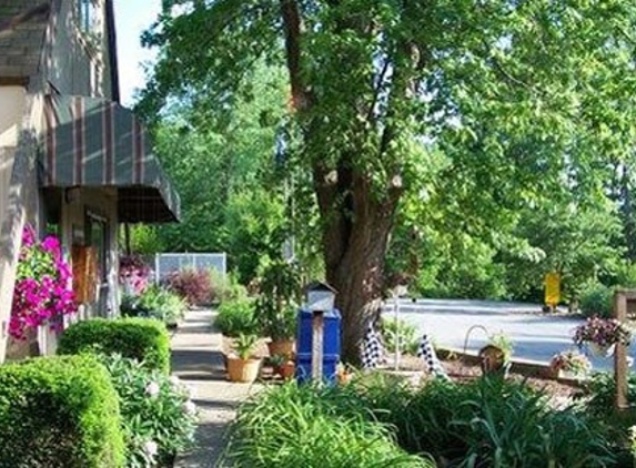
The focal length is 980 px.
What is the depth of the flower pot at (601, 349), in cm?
1058.2
